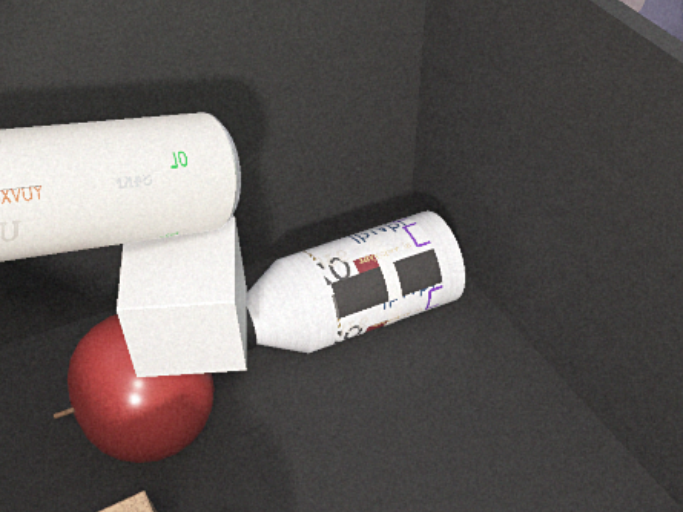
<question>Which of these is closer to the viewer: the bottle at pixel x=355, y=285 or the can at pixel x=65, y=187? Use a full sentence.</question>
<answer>Of the can at pixel x=65, y=187 and the bottle at pixel x=355, y=285, the one nearer the lens is the can.</answer>
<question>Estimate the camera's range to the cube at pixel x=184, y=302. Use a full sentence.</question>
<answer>The cube at pixel x=184, y=302 appears at a camera distance of 0.471m.</answer>
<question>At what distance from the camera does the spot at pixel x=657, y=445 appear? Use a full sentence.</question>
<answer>In this image, the depth of the spot at pixel x=657, y=445 is roughly 0.551m.</answer>
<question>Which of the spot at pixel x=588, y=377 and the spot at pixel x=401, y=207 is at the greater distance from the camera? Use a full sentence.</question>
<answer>Of the pair the spot at pixel x=588, y=377 and the spot at pixel x=401, y=207, the one farther out is the spot at pixel x=401, y=207.</answer>
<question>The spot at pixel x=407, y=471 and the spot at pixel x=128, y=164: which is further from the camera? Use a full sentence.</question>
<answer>Between the spot at pixel x=407, y=471 and the spot at pixel x=128, y=164, the object deeper in the scene is the spot at pixel x=407, y=471.</answer>
